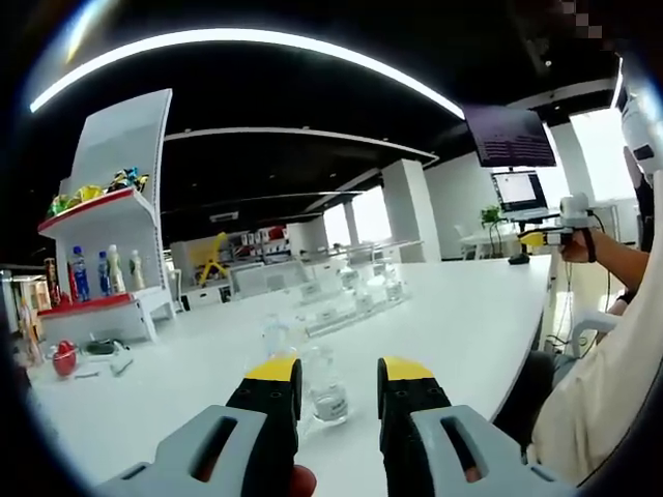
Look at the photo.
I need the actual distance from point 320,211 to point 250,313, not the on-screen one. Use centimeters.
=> 557.0 cm
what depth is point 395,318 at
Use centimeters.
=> 49.4 cm
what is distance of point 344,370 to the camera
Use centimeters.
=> 31.0 cm
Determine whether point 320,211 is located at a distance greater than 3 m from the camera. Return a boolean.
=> true
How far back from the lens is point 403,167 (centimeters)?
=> 445.0 cm
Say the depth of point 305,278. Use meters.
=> 1.423 m
